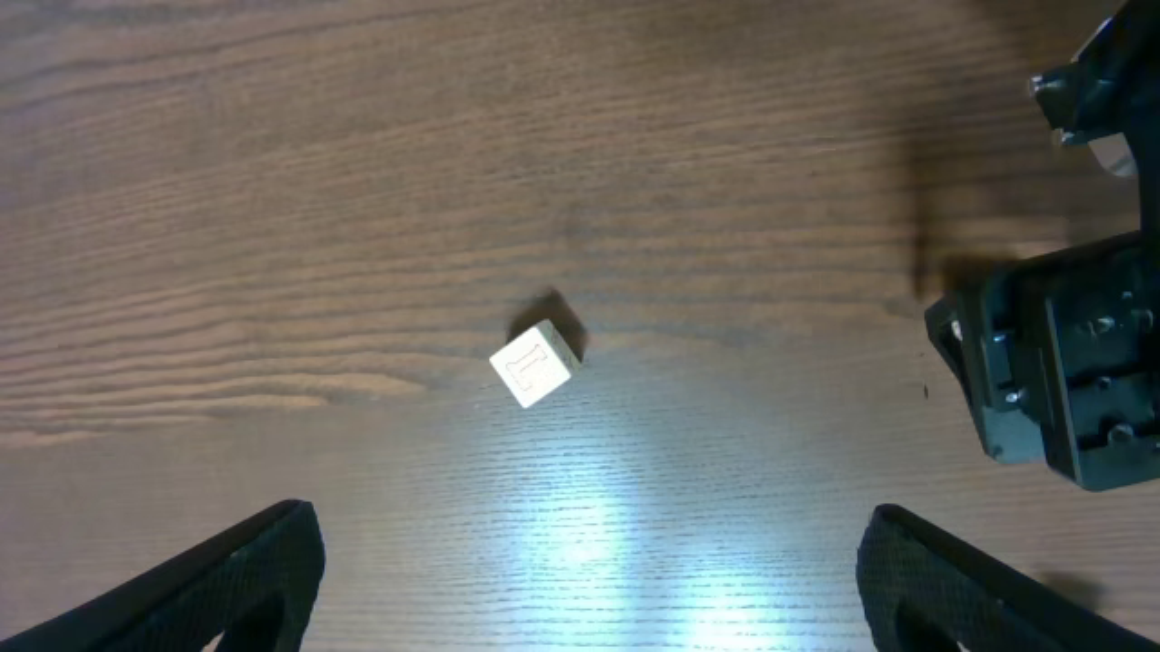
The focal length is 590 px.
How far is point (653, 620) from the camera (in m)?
0.32
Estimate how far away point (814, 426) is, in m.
0.30
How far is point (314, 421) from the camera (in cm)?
33.7
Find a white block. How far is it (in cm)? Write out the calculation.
Location: (533, 363)
Opposite edges: (506, 382), (564, 344)
Span in pixels = √((564 − 506)² + (382 − 344)²) = 69 px
True span ≈ 3.3 cm
Depth = focal length × true span / span in pixels = 590 × 3.3 / 69 = 28.2 cm
